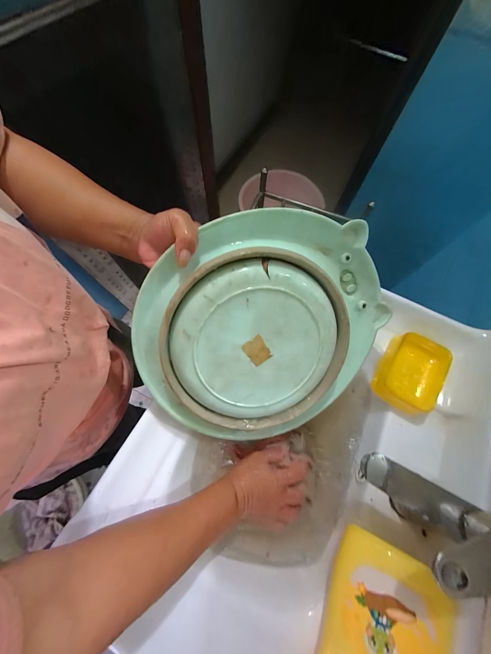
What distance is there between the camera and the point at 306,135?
111.4cm

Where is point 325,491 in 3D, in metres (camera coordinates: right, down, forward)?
(0.131, 0.268, 0.380)

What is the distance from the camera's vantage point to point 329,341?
1.040 ft

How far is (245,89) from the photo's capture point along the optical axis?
0.98 m

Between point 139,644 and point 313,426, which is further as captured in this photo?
point 313,426

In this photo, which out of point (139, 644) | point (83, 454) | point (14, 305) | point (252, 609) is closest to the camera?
point (14, 305)

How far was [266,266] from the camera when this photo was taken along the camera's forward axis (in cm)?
27.0

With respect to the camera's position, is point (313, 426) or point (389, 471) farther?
point (313, 426)

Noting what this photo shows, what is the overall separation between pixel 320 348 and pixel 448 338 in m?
0.27

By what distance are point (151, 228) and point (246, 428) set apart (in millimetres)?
290

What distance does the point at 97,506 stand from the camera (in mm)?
310

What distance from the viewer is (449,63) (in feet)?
1.38

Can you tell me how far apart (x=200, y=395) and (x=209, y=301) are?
0.13 m

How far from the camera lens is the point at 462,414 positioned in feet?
1.21

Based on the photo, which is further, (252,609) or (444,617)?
(252,609)

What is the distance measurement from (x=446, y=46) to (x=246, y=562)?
0.91 meters

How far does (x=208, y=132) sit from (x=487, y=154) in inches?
42.26

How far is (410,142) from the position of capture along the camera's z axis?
560 millimetres

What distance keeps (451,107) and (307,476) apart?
775mm

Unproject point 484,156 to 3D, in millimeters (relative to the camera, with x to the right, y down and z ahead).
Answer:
(556, -398, 541)

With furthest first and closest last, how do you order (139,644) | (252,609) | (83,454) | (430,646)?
(83,454) → (252,609) → (139,644) → (430,646)

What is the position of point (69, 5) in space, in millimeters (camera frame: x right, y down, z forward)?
(-359, -657, 474)

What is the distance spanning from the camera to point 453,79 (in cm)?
44.2
